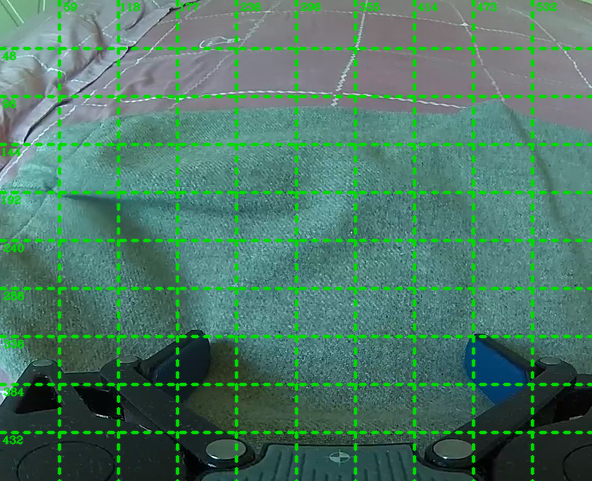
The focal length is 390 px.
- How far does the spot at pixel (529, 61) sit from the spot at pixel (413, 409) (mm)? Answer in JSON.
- {"value_mm": 468}
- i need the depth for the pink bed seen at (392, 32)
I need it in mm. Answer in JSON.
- {"value_mm": 451}
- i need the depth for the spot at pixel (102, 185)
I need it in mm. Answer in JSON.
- {"value_mm": 188}
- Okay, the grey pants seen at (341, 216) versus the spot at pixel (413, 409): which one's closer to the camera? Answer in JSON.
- {"value": "spot at pixel (413, 409)"}
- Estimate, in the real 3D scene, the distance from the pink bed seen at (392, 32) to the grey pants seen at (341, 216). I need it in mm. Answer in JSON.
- {"value_mm": 384}
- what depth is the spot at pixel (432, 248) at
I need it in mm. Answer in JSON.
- {"value_mm": 172}
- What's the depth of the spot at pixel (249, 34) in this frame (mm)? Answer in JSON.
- {"value_mm": 479}
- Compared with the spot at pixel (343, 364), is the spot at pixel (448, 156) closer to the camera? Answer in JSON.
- {"value": false}
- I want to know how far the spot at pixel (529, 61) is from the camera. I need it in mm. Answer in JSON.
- {"value_mm": 392}
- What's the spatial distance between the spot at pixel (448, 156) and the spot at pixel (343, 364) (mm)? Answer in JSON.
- {"value_mm": 145}
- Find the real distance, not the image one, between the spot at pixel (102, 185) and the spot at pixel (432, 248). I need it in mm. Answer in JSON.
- {"value_mm": 169}
